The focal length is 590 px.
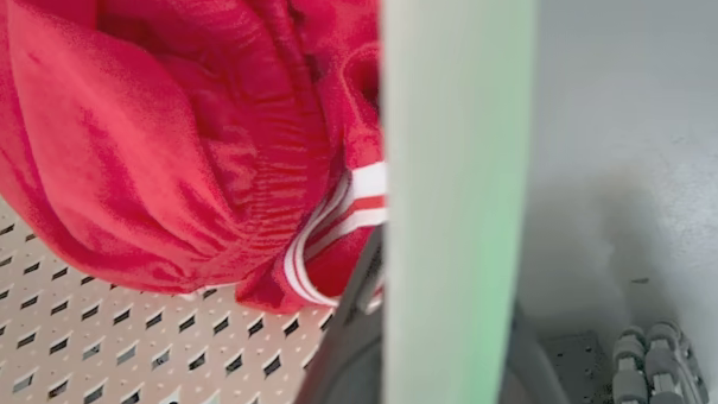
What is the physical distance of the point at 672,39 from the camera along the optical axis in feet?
1.03

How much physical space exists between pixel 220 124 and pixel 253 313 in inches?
2.64

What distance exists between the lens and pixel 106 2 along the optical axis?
0.568 feet

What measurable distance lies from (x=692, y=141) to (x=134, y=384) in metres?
0.32

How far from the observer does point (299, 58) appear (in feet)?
0.58

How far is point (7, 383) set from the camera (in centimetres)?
18.6

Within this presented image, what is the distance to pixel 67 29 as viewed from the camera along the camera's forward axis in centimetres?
15.5

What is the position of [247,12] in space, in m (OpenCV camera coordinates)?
(-0.031, -0.053, 0.168)

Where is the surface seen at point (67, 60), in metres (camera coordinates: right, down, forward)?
(-0.073, -0.036, 0.155)

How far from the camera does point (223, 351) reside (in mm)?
189

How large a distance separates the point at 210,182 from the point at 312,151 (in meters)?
0.03

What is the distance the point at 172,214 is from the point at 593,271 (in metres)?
0.32

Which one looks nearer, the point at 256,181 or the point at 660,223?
the point at 256,181

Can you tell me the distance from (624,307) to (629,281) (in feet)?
0.07

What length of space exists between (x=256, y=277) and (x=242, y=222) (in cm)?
3.0

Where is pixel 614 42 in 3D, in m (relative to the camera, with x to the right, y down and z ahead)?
(0.147, -0.093, 0.328)

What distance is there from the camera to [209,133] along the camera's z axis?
160 mm

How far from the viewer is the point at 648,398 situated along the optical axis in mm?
305

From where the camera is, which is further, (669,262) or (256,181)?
(669,262)

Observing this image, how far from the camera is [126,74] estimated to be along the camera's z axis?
0.15 meters

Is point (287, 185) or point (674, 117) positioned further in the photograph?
point (674, 117)
